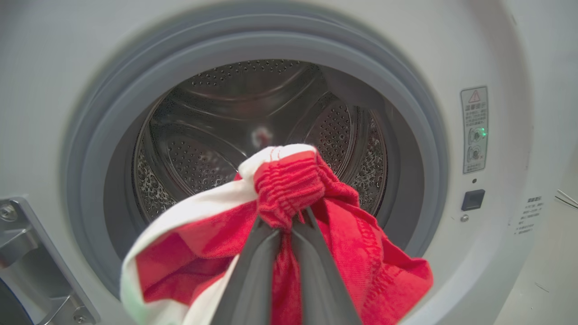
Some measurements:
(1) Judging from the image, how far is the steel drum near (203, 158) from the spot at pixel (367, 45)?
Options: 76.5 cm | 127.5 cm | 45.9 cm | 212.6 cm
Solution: 45.9 cm
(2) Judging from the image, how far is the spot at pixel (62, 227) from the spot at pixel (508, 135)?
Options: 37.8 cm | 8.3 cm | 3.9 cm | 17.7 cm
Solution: 37.8 cm
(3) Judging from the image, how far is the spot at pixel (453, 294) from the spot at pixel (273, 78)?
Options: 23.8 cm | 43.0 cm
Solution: 43.0 cm
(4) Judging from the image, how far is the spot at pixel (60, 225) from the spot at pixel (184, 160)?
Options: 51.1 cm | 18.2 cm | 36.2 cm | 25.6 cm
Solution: 36.2 cm
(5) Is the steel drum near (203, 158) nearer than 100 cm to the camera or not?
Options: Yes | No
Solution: Yes
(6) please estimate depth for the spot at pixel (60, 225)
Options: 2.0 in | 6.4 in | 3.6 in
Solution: 6.4 in
